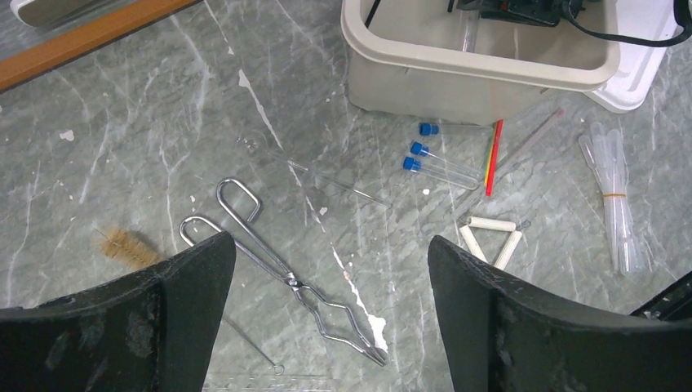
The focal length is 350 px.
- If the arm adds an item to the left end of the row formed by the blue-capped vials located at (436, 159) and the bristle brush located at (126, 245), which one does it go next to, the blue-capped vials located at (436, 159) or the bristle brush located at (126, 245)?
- the bristle brush
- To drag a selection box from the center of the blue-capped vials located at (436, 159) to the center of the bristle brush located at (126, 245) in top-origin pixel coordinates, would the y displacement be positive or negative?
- positive
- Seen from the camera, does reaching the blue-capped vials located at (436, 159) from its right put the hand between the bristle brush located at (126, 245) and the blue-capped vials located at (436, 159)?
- no
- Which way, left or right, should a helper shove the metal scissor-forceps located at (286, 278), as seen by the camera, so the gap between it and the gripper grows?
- left
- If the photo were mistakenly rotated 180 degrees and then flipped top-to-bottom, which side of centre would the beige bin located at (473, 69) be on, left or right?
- left
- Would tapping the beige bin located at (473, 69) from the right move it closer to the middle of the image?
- yes
